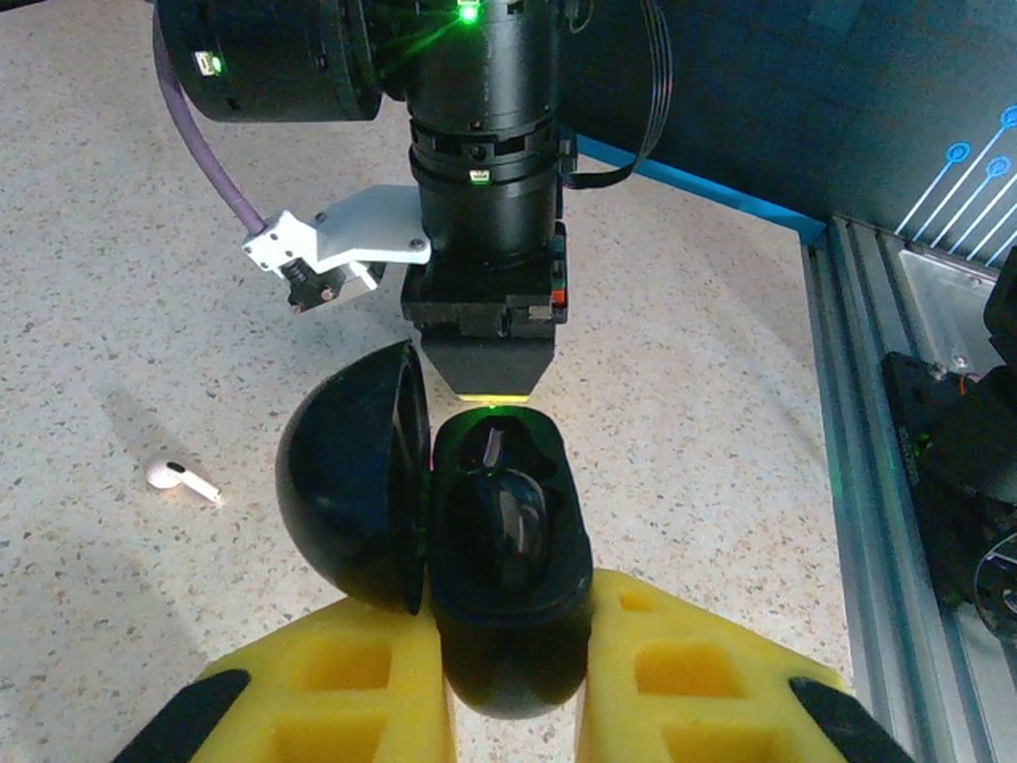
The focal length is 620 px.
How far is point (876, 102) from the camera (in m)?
0.529
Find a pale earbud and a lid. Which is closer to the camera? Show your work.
Pale earbud: pixel (164, 476), depth: about 25.1 cm
Lid: pixel (355, 449), depth: about 7.0 cm
Compare the depths: 7.0 < 25.1
Closer to the camera: lid
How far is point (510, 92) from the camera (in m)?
0.206
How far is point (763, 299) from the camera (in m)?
0.466
